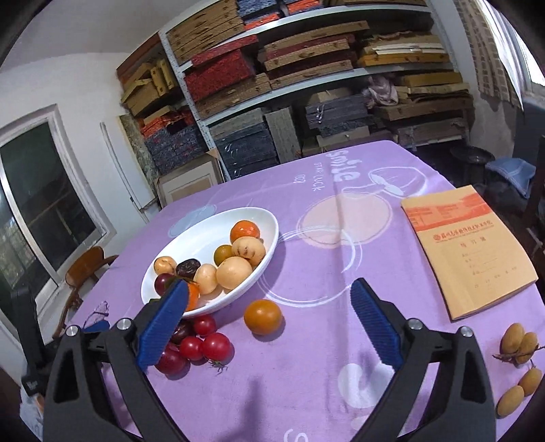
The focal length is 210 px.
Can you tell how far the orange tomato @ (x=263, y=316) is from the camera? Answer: 19.1 centimetres
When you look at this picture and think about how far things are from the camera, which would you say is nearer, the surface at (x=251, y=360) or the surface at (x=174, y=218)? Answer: the surface at (x=251, y=360)
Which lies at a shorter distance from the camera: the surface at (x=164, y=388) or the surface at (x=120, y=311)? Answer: the surface at (x=164, y=388)
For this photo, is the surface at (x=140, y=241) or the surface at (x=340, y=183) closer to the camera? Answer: the surface at (x=340, y=183)
